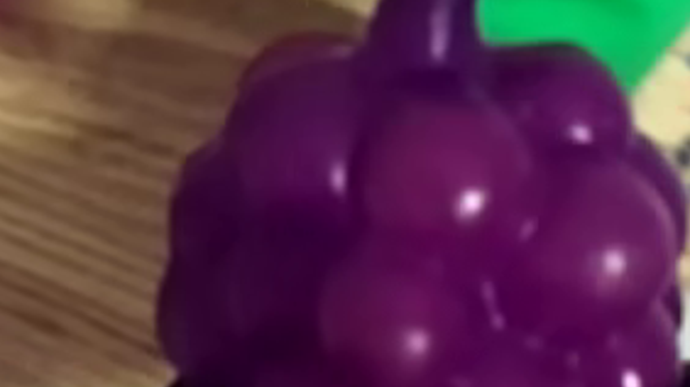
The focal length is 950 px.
[request] What's the distance to the surface at (566, 6) from the camera position?
A) 32 cm
B) 18 cm
C) 10 cm
[reply] B
[request] which one is more distant the surface at (671, 148) or the surface at (370, 317)
A) the surface at (370, 317)
B) the surface at (671, 148)
[reply] B
[request] Between the surface at (245, 263) and the surface at (40, 278), which is nearer the lens?
A) the surface at (40, 278)
B) the surface at (245, 263)
[reply] B
